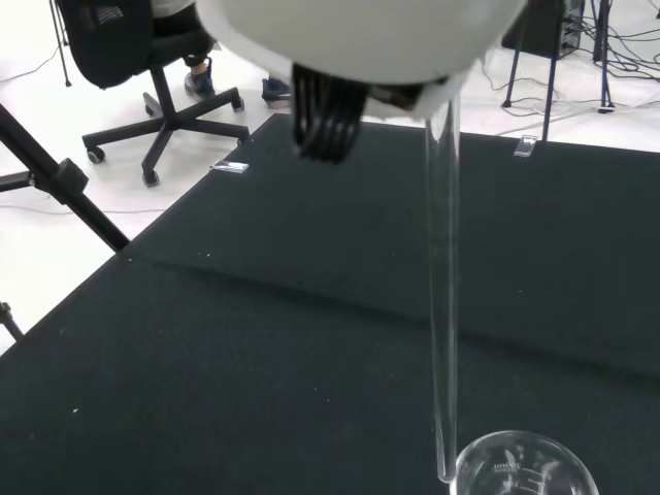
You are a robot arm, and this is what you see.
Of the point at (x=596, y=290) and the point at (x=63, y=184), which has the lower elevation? the point at (x=596, y=290)
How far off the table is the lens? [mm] 370 millimetres
